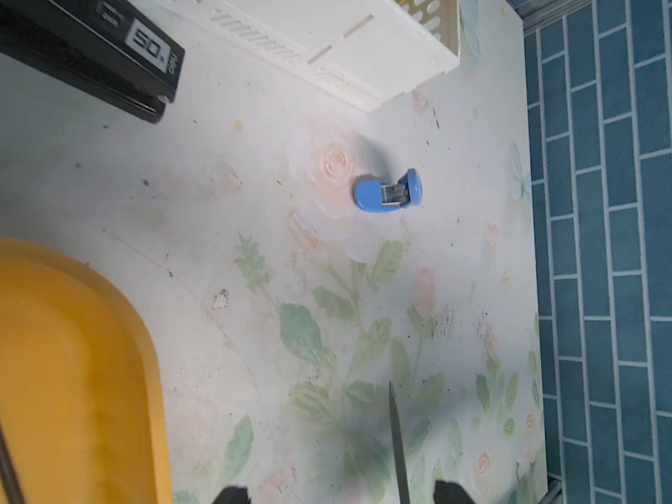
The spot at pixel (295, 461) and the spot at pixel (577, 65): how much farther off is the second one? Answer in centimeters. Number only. 37.3
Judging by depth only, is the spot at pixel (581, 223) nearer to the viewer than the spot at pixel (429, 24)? no
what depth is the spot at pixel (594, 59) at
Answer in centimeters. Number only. 61.6
